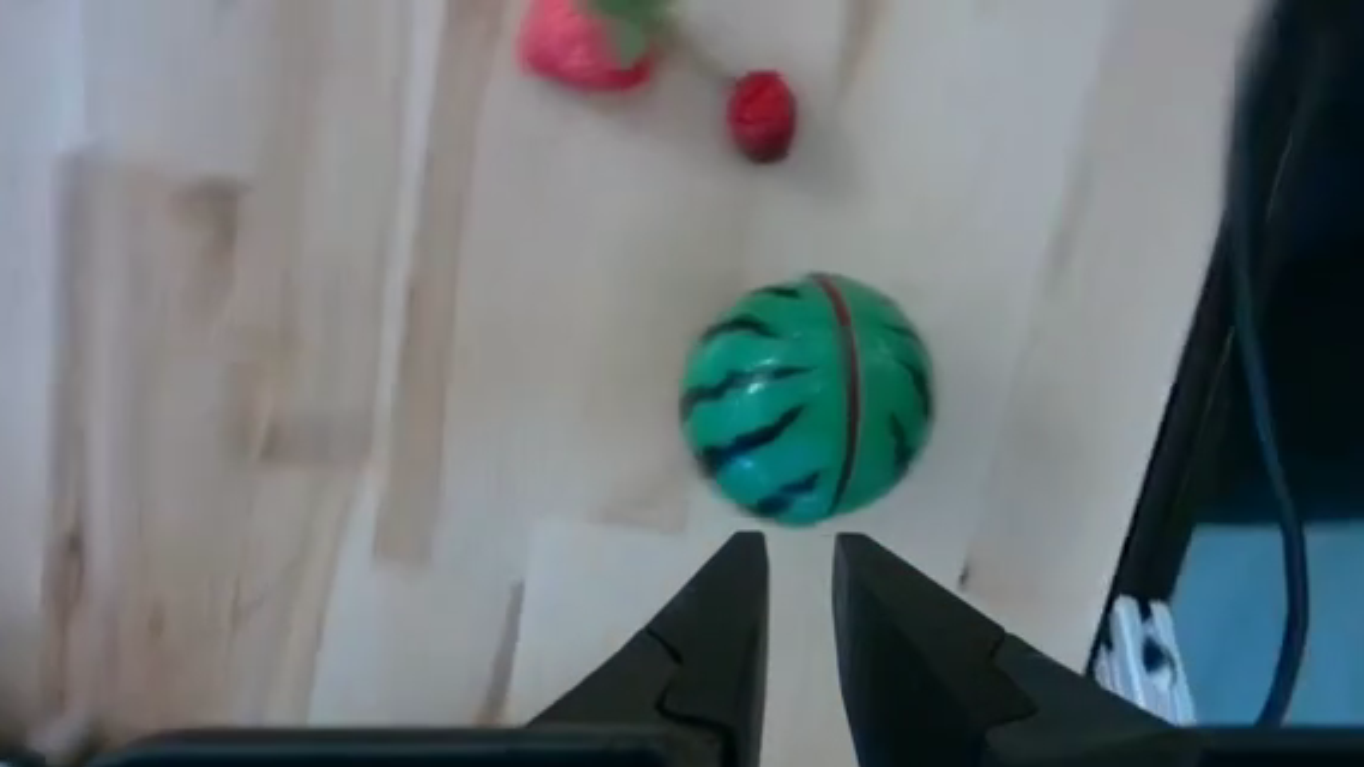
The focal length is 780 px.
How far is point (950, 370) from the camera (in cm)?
22.4
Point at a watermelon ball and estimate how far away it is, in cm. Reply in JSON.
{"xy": [806, 399], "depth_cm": 16.5}
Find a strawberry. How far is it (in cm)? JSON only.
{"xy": [588, 39], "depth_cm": 17.2}
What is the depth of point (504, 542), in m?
0.22
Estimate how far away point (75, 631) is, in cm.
21.4
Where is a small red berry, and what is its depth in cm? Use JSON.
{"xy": [761, 109], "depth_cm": 19.0}
